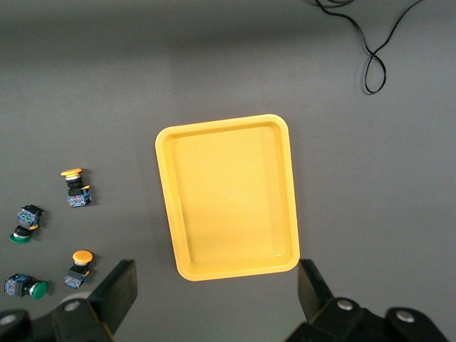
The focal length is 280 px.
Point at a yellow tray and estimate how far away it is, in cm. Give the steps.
Position in the image: (167, 214)
Edges: (219, 120), (239, 276)
Size in the image = √((239 - 219)² + (276 - 120)²) = 157 px
Physical size ≈ 33.4 cm
Distance = focal length × physical size / size in the image = 280 × 33.4 / 157 = 59.6 cm
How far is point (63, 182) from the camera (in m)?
0.601
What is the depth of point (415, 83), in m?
0.542
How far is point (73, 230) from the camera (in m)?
0.620
